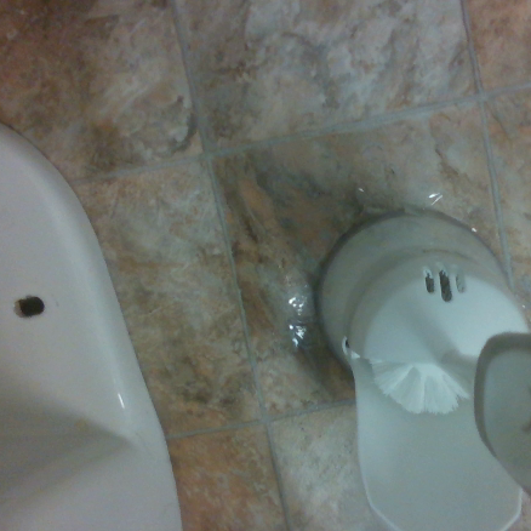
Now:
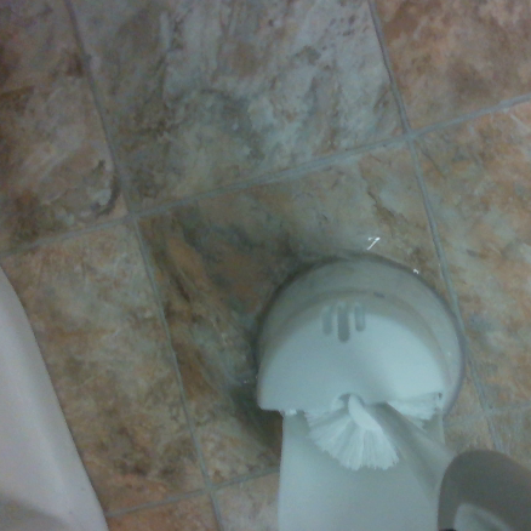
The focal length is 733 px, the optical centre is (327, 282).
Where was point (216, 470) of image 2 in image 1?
[272, 403]
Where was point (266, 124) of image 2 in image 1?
[343, 73]
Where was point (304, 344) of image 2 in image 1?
[409, 300]
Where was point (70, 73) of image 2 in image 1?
[155, 4]
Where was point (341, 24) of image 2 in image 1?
out of view
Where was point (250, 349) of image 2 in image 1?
[311, 291]
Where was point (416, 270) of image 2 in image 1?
[474, 229]
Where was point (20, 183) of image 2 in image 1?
[100, 113]
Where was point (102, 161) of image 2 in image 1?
[181, 97]
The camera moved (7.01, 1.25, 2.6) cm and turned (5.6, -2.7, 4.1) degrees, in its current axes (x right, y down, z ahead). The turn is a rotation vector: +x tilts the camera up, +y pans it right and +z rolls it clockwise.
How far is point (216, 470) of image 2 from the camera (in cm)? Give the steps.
In image 1: (272, 403)
Lens distortion: small
With the camera's turn undone = (272, 403) rotated by (-5.6, 2.7, -4.1) degrees = (317, 480)
Shift in x = 317 - 216 = 101 px
Pixels from centre = 317 - 327 = -10 px
Depth = (focal length * move right - pixels from centre * move ahead) / shift = (733 * 7.01 - (-10) * 2.6) / 101 = (5138.33 - (-26)) / 101 = 5164.33 / 101 = 51.1 cm
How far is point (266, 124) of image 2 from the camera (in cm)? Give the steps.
In image 1: (343, 73)
Lens distortion: small
With the camera's turn undone = (343, 73) rotated by (-5.6, 2.7, -4.1) degrees = (365, 146)
Shift in x = 365 - 266 = 99 px
Pixels from centre = 365 - 327 = 38 px
Depth = (focal length * move right - pixels from centre * move ahead) / shift = (733 * 7.01 - 38 * 2.6) / 99 = (5138.33 - 98.8) / 99 = 5039.53 / 99 = 50.9 cm
